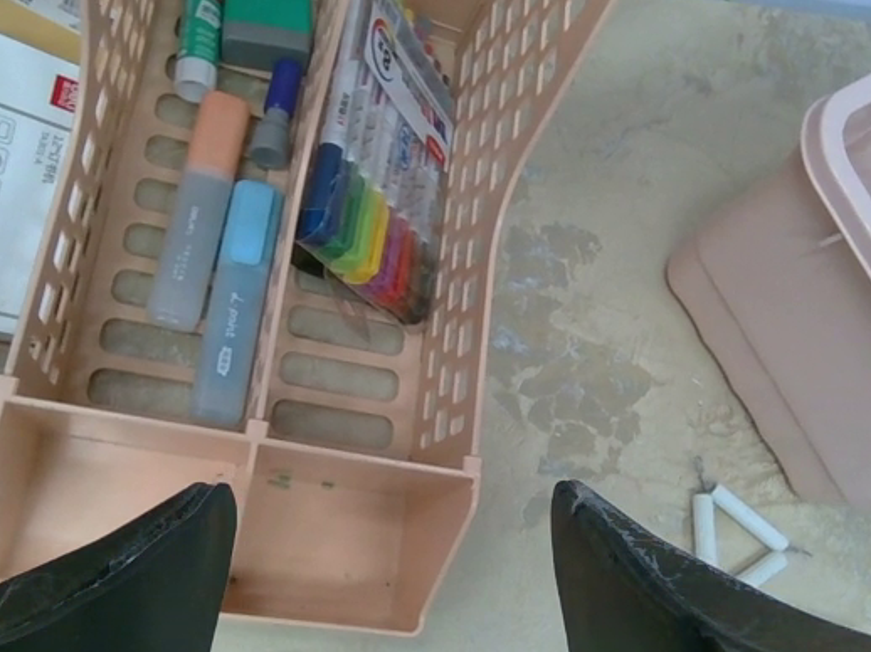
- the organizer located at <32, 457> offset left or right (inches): 5.6 left
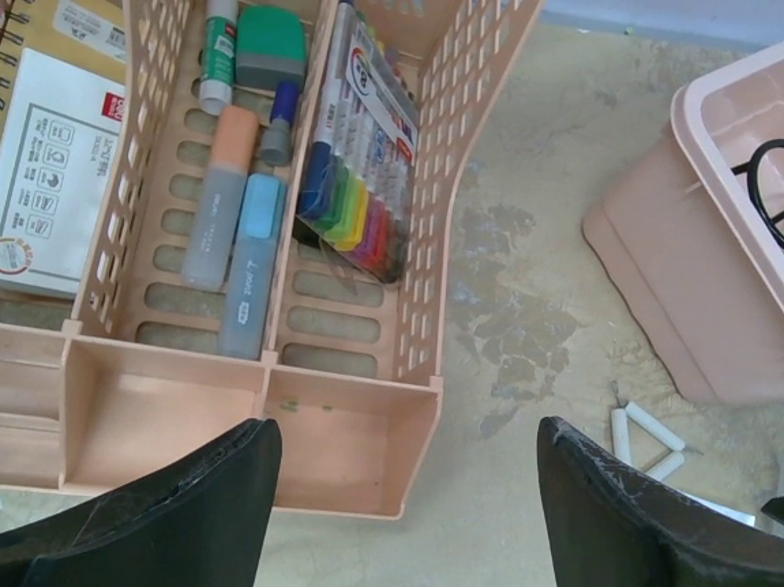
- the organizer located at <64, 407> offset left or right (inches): 5.8 left
